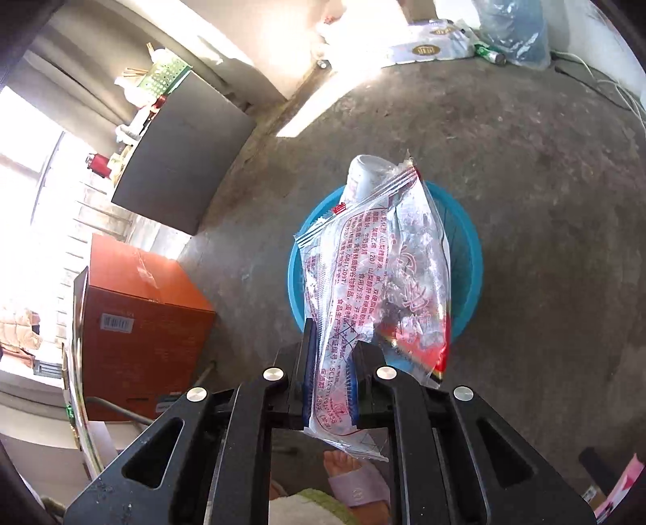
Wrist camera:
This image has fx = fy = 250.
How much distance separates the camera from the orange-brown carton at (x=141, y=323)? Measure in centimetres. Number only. 51.8
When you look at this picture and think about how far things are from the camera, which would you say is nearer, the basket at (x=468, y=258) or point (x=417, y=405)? point (x=417, y=405)
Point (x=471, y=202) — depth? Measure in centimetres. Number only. 45.2
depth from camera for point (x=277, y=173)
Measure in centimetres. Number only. 75.6
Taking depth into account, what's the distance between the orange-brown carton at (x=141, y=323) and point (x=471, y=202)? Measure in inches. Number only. 34.0
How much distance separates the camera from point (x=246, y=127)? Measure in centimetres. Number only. 88.2
